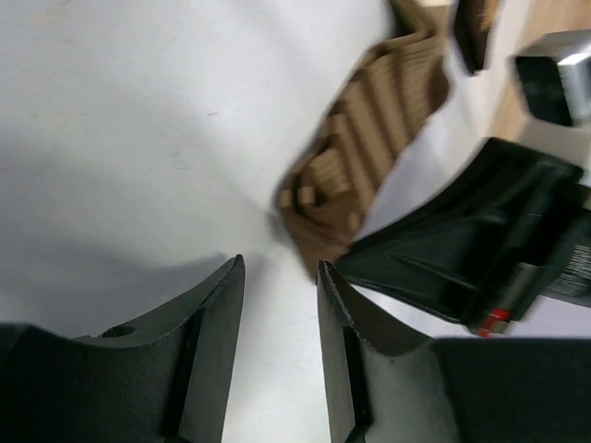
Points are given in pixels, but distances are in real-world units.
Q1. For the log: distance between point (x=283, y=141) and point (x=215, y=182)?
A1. 4.2 cm

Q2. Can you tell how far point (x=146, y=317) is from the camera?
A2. 8.5 cm

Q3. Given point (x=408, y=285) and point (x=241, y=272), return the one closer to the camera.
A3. Point (x=241, y=272)

